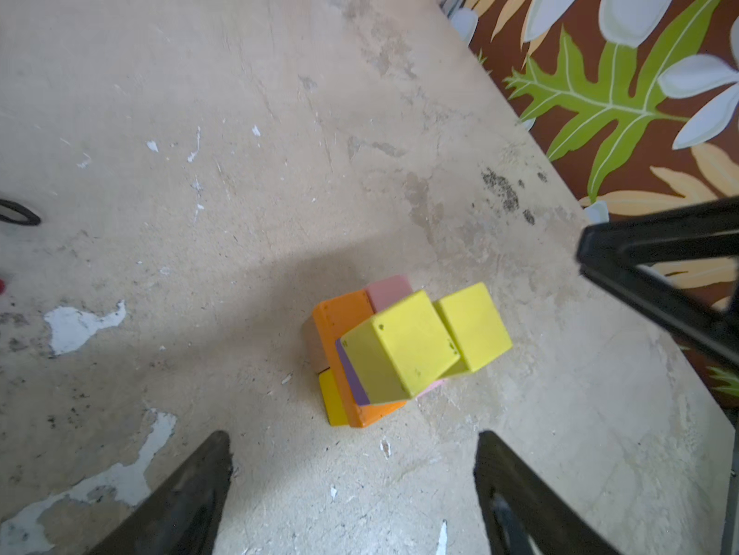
The scene depth at point (334, 352) is 15.1 centimeters.
The depth of point (551, 481) is 23.8 centimeters.
Going straight from point (299, 242) to point (551, 481) covers 24.5 centimeters.
When point (299, 242) and point (530, 200) are compared by distance to the camera, the closer is point (299, 242).
From the lens, point (443, 36) is about 46.9 centimeters away.
Straight-line distance, point (558, 225) to point (334, 352): 36.6 centimeters.
